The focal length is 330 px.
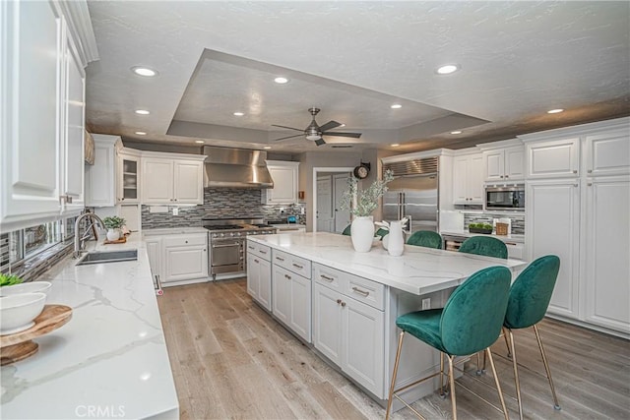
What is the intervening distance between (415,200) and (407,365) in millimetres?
3666

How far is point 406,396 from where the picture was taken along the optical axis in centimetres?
218

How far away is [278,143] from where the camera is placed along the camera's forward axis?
5.37 metres

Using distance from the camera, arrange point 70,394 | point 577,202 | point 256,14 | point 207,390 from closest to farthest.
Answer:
point 70,394 < point 256,14 < point 207,390 < point 577,202

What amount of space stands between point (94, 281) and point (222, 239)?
3.37 meters

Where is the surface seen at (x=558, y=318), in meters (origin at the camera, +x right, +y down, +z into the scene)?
(2.75, 1.22, 3.75)

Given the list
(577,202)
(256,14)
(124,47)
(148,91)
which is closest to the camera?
(256,14)

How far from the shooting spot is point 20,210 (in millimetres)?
846

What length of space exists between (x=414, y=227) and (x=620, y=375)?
3160mm

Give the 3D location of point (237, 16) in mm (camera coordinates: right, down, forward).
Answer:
(-389, -976, 1676)

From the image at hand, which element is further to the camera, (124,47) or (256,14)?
(124,47)

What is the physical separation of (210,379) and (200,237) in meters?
3.12

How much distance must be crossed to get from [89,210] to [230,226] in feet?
7.32

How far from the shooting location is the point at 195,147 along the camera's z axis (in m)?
5.72

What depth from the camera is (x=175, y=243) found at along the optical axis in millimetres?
5117

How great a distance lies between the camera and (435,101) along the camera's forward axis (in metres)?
3.14

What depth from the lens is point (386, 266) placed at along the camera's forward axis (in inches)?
93.4

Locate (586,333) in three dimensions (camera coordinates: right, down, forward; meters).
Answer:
(2.75, 1.26, 3.38)

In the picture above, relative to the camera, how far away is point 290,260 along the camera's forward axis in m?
3.18

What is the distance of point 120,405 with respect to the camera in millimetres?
802

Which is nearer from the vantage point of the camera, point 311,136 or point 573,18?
point 573,18

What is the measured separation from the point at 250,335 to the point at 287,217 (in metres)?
3.61

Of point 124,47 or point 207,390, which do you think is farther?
point 207,390
